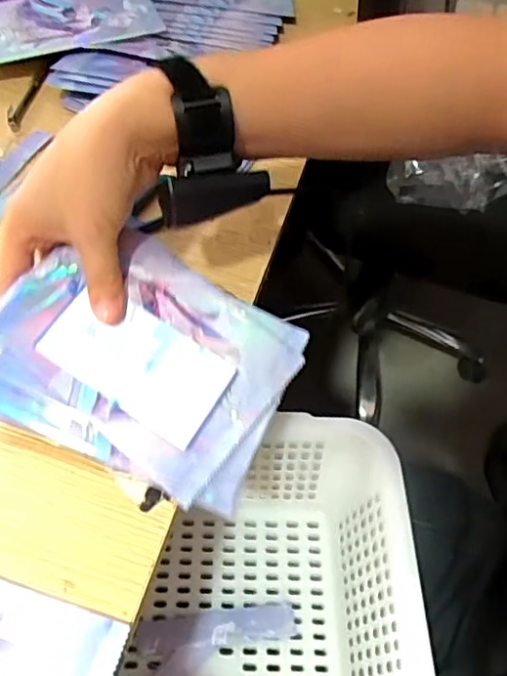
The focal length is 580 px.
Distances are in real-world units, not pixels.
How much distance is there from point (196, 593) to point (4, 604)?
7.68 inches

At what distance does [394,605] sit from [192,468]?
0.539ft

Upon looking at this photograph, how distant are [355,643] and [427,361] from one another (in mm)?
945

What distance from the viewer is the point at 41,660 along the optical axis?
0.994 ft

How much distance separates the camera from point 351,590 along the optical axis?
1.505ft

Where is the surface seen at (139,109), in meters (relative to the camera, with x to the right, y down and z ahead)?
(-0.066, -0.132, 0.329)

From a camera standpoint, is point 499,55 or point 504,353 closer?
point 499,55

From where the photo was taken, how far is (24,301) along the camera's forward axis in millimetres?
378

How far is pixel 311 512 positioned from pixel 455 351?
0.906 meters

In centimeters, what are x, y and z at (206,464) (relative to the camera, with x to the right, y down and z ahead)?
(-2.9, 7.6, 36.0)

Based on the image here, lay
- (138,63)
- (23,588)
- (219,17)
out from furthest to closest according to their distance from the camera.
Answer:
(219,17)
(138,63)
(23,588)

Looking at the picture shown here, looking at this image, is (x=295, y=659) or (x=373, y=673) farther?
(x=295, y=659)

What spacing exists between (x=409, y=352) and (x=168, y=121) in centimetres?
106.1

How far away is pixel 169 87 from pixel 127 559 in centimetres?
27.2

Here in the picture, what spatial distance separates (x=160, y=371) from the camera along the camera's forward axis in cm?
37.6

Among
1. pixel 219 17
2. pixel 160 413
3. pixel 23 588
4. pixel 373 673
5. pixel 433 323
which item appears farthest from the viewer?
pixel 433 323

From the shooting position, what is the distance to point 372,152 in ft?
1.277

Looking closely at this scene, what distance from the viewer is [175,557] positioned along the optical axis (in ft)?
1.611

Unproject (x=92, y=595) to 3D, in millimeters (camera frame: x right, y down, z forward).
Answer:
(-88, 139, 326)

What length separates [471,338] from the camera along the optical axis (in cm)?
129.6

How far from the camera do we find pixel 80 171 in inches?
13.49

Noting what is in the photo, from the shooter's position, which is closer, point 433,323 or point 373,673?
point 373,673

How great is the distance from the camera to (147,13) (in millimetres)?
608
